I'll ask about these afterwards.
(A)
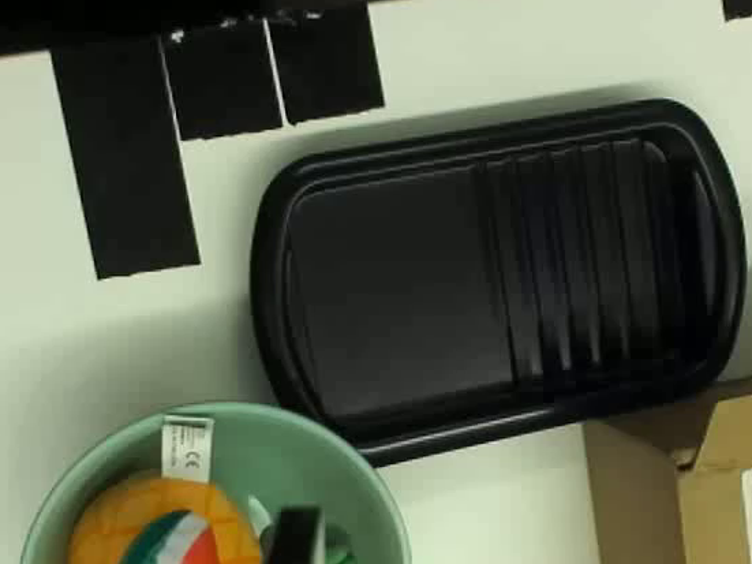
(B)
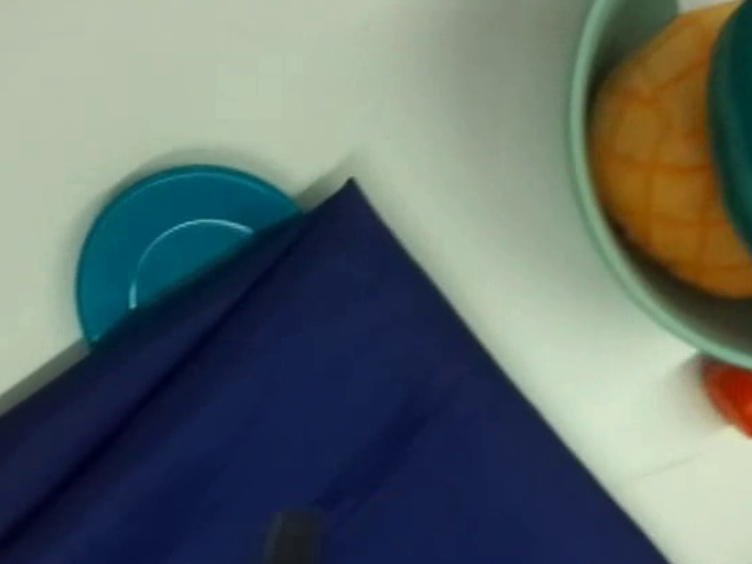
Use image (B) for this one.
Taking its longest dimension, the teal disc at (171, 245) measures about 3 in.
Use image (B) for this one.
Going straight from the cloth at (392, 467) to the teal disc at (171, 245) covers 5 in.
